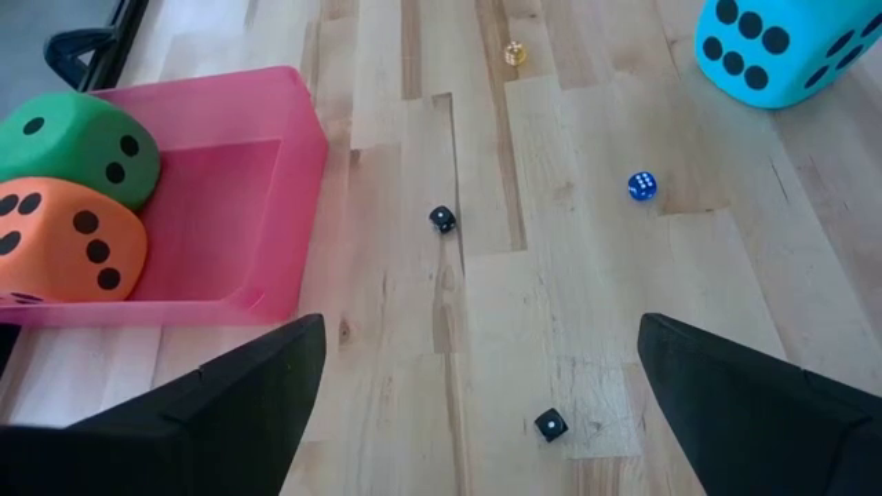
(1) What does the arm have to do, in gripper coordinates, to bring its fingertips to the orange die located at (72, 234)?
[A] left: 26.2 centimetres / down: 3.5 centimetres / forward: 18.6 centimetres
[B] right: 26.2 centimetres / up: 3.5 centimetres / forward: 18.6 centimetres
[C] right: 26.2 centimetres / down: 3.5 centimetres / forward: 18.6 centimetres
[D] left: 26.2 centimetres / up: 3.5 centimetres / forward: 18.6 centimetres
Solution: [A]
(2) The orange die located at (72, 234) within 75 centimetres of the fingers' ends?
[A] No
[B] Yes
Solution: [B]
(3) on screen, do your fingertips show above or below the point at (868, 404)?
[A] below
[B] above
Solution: [B]
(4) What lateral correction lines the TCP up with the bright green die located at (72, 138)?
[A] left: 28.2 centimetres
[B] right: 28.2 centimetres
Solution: [A]
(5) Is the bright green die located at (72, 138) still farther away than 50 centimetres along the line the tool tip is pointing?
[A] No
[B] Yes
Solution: [A]
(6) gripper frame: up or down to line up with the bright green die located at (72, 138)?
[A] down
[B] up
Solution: [B]
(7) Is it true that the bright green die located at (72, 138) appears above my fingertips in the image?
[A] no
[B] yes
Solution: [B]
